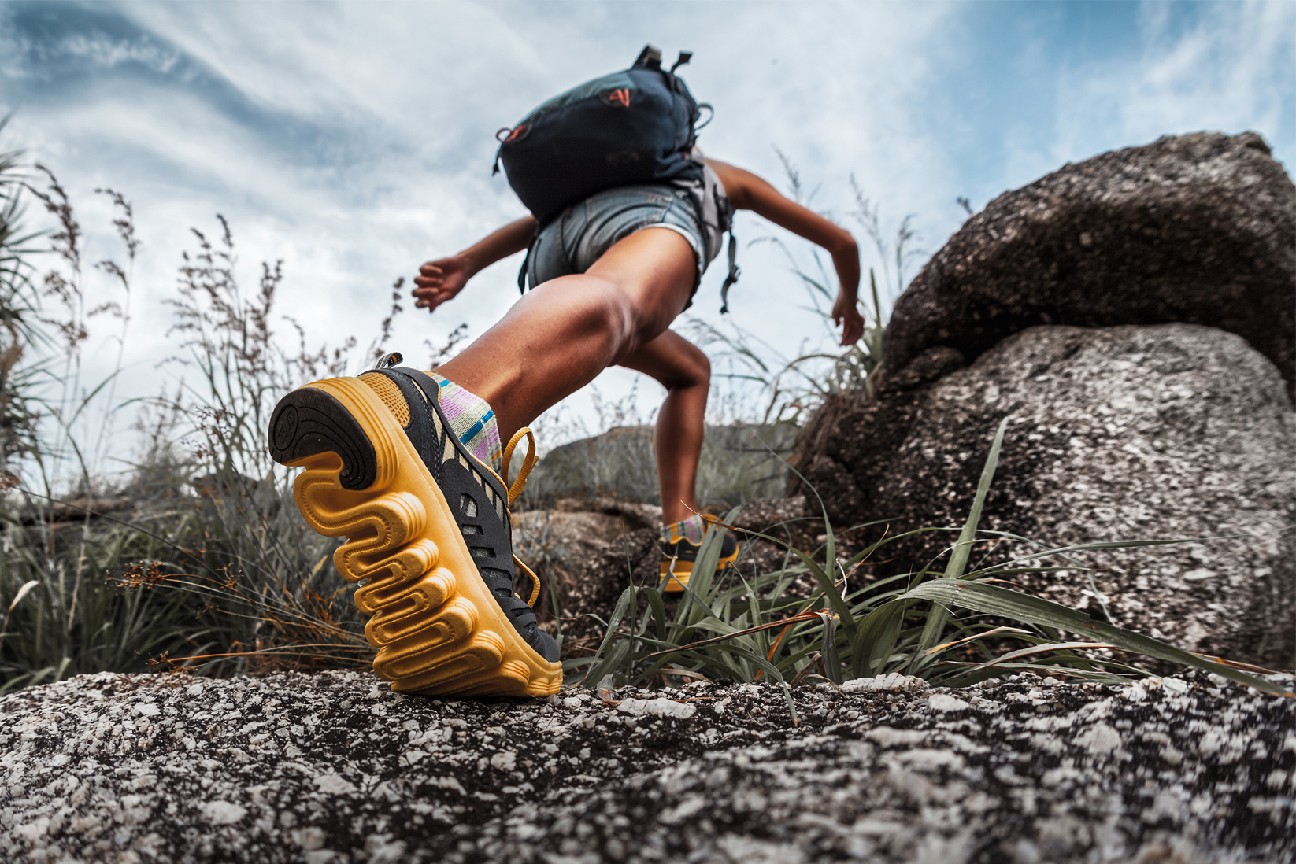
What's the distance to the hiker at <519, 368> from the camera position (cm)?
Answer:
117.7 cm
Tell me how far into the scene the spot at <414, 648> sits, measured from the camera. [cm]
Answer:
101.8 cm
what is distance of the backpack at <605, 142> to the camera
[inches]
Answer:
67.1 in
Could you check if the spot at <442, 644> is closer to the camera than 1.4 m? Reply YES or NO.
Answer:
YES
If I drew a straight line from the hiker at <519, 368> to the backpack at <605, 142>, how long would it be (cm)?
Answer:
73.5 cm
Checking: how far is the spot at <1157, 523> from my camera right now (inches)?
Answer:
66.5 in
